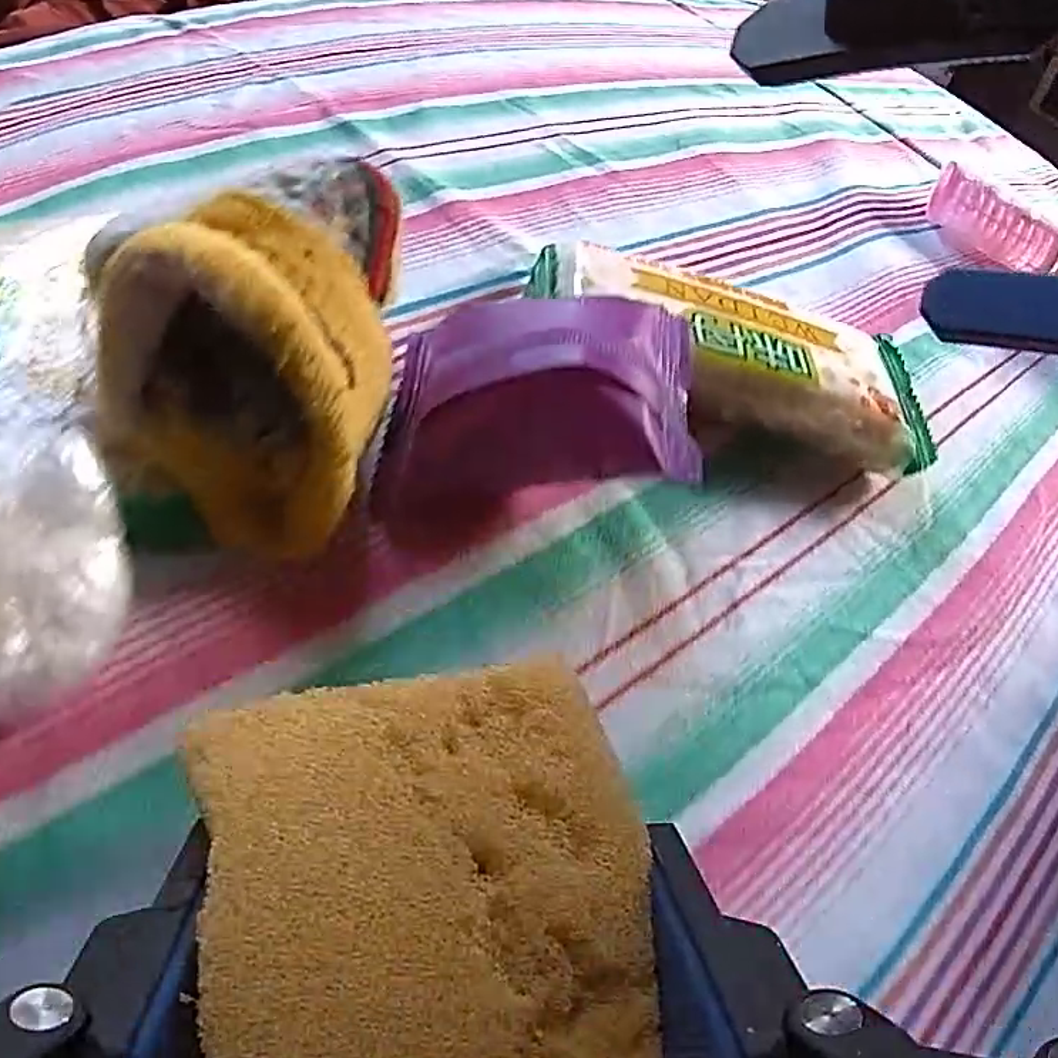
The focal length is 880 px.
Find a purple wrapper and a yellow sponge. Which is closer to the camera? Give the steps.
Purple wrapper: at (520, 389), depth ~ 15.2 cm
Yellow sponge: at (425, 917), depth ~ 8.7 cm
Depths: 8.7 < 15.2
Closer: yellow sponge
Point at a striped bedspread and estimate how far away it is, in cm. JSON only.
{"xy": [931, 718], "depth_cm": 16.3}
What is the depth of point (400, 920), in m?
0.086
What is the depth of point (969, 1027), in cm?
12.4
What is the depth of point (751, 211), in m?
0.288
